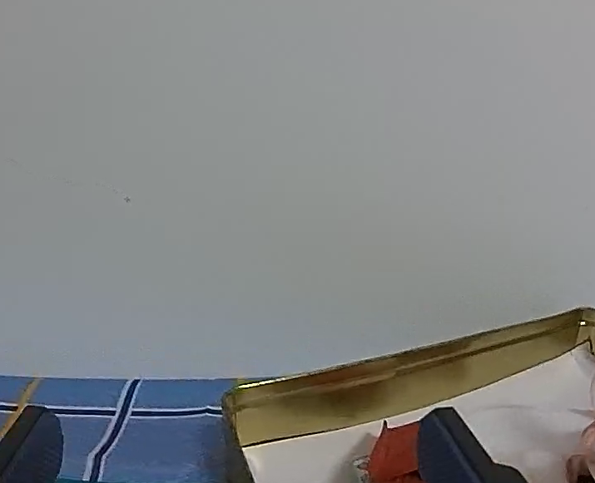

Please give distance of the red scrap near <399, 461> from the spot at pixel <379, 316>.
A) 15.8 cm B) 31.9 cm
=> A) 15.8 cm
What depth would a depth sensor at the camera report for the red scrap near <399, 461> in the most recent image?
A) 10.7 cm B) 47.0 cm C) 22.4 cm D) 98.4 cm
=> C) 22.4 cm
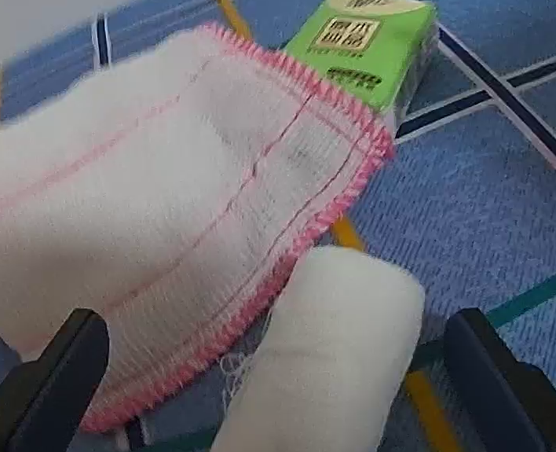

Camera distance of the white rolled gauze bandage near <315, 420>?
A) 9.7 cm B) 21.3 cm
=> A) 9.7 cm
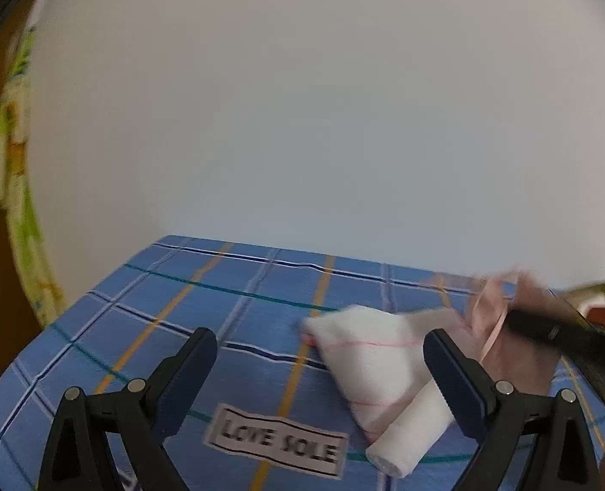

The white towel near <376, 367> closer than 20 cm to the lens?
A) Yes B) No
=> A) Yes
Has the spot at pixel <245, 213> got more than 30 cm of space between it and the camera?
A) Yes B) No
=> A) Yes
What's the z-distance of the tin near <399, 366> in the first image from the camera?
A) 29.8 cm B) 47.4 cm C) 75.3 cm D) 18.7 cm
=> A) 29.8 cm
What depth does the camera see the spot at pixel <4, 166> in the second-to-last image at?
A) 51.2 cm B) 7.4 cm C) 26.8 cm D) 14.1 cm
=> D) 14.1 cm
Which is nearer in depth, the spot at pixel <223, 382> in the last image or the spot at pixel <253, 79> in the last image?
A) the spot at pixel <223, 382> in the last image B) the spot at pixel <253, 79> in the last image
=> A) the spot at pixel <223, 382> in the last image
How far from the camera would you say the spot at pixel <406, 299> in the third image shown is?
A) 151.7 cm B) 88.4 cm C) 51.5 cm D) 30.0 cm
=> D) 30.0 cm
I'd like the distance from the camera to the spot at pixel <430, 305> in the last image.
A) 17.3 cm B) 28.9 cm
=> B) 28.9 cm
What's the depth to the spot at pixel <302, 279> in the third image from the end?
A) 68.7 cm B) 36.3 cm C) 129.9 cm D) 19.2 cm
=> B) 36.3 cm
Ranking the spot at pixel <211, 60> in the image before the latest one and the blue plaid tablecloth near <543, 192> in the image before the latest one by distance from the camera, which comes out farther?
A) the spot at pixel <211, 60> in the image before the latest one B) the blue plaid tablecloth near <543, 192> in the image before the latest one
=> A) the spot at pixel <211, 60> in the image before the latest one
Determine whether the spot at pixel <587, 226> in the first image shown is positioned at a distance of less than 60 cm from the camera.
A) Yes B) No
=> A) Yes
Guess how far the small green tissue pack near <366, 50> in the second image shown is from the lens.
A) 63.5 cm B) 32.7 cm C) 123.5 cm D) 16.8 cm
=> D) 16.8 cm
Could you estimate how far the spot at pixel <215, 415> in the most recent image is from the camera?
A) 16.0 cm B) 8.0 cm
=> A) 16.0 cm
